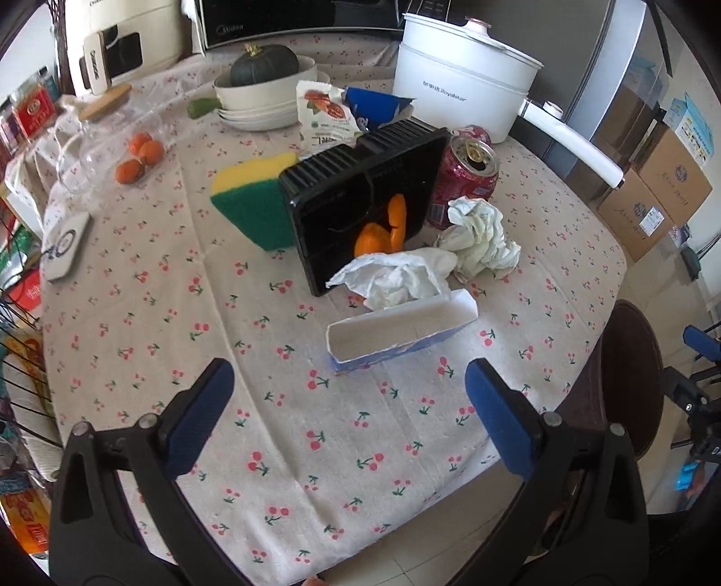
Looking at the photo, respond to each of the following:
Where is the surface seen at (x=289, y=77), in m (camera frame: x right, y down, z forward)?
(-0.074, -0.256, 0.269)

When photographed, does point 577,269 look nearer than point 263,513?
No

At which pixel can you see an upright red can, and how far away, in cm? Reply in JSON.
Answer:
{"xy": [464, 180], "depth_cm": 19.9}

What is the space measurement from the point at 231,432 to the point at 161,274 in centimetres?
15.4

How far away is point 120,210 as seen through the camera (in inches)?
9.72

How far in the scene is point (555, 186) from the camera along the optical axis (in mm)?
344

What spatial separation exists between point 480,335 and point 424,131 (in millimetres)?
157

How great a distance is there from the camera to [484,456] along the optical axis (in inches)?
6.85

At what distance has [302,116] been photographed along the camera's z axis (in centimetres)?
23.5

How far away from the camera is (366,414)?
177 millimetres

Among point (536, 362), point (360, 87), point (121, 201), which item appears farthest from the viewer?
point (360, 87)

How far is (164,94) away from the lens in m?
0.300

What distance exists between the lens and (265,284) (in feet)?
0.722

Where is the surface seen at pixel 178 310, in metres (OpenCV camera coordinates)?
(-0.142, 0.022, 0.200)

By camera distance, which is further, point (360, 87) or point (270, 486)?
point (360, 87)

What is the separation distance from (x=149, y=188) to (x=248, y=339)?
24.8cm

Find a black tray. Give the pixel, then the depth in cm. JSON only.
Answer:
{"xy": [360, 198], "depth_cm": 16.8}

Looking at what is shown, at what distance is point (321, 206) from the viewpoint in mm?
146

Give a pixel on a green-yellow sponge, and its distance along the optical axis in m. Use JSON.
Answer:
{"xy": [252, 203], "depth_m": 0.167}

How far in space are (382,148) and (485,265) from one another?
0.135 m

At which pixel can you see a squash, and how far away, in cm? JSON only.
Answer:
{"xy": [264, 65], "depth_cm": 26.6}

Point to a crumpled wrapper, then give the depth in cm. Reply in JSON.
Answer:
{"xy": [480, 240], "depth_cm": 19.6}

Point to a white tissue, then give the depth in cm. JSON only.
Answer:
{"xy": [396, 277], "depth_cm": 14.0}
